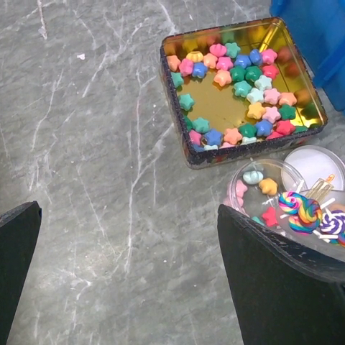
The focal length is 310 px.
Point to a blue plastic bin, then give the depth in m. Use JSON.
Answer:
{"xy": [333, 72], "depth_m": 0.423}

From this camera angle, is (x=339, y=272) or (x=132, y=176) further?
(x=132, y=176)

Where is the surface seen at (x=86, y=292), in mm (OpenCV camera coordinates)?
(-101, 141, 354)

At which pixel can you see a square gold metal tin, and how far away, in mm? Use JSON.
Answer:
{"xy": [307, 89], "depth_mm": 415}

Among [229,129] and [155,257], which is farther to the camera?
[229,129]

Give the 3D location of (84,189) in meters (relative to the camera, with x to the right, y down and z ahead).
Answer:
(-0.114, 0.022, 0.391)

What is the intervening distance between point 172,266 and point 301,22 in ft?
1.247

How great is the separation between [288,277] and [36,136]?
397 mm

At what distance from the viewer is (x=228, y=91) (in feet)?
1.469

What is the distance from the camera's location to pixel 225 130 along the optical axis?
41.4cm

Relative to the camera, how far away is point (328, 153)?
42.9 centimetres

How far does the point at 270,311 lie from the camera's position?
0.301 feet

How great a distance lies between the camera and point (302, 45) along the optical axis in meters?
0.469

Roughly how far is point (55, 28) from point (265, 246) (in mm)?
489

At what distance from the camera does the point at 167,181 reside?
404mm

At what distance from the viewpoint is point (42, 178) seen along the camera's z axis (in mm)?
390

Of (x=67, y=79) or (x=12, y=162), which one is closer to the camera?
(x=12, y=162)

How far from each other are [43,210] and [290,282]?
354 millimetres

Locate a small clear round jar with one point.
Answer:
(261, 188)

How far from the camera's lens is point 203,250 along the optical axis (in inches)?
15.02

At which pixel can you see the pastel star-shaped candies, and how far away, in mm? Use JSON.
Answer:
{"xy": [223, 78], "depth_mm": 438}
